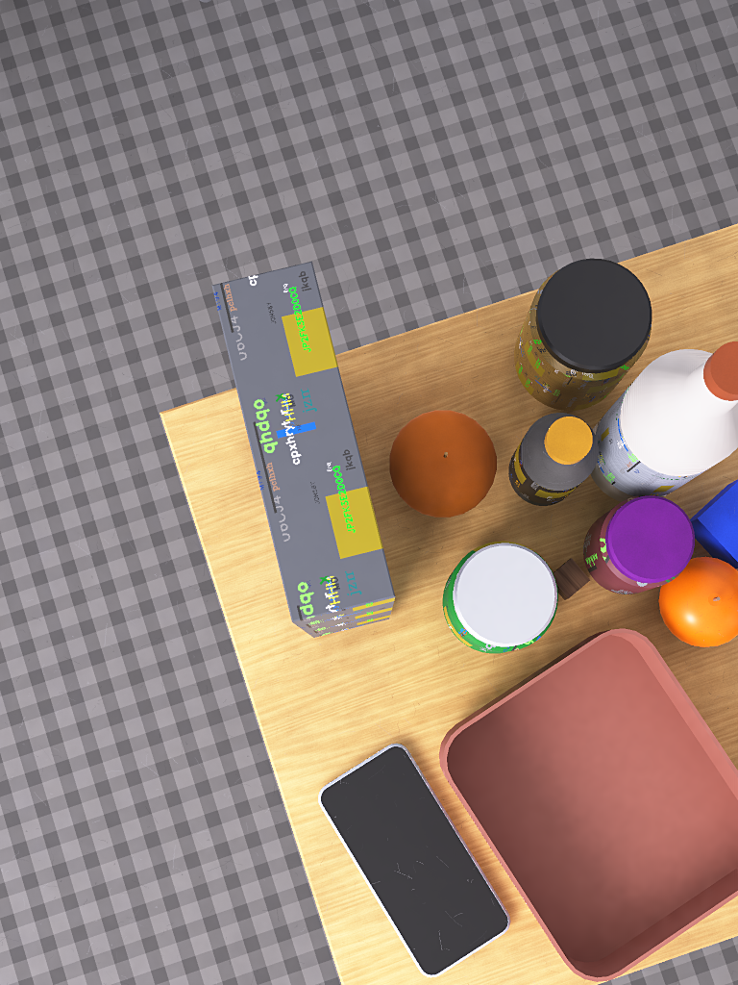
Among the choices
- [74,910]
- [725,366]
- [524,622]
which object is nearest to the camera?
[725,366]

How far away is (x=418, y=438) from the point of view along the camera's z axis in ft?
3.293

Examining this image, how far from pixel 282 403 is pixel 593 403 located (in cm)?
34.9

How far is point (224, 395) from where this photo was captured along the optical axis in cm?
107.6

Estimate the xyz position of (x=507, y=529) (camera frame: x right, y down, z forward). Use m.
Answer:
(0.105, 0.028, 1.062)

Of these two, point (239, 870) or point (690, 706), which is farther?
point (239, 870)

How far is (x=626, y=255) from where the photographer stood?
2017mm

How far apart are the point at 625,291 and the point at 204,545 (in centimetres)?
36.3

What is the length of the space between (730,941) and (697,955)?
49 millimetres

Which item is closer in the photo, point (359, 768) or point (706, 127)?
point (359, 768)

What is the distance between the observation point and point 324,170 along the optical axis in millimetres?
2035

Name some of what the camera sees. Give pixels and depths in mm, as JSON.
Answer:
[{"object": "bottle", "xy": [670, 424], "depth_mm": 854}, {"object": "bin", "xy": [602, 801], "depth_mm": 1032}]

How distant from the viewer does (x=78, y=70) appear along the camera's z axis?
6.744ft

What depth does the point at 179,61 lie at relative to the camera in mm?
2057

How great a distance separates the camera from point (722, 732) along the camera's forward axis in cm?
104.2

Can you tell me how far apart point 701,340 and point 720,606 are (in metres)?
0.216

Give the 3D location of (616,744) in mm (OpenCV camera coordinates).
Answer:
(182, 185, 1038)

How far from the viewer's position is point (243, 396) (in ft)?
2.569
